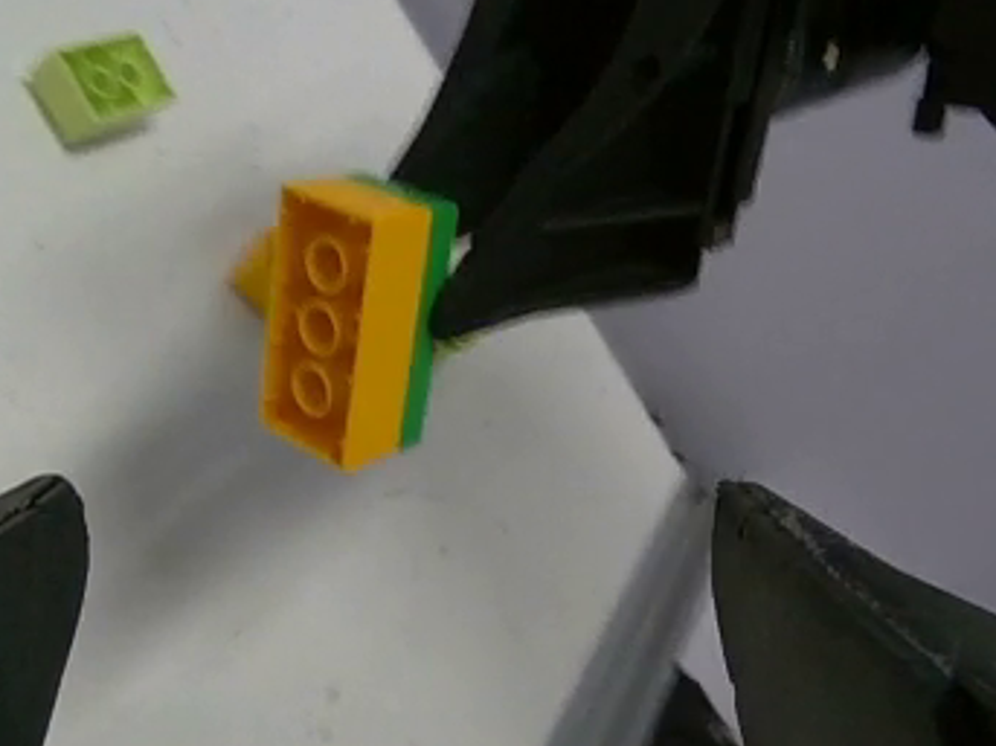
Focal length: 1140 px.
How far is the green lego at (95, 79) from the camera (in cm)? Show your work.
True size ≈ 3.6 cm
Endpoints: (79, 47), (122, 132)
Size in the image = √((122 − 79)² + (132 − 47)²) = 95 px
Depth = focal length × true size / size in the image = 1140 × 3.6 / 95 = 43.2 cm
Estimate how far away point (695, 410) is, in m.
0.778
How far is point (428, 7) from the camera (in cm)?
70.1
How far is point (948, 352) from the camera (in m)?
0.690
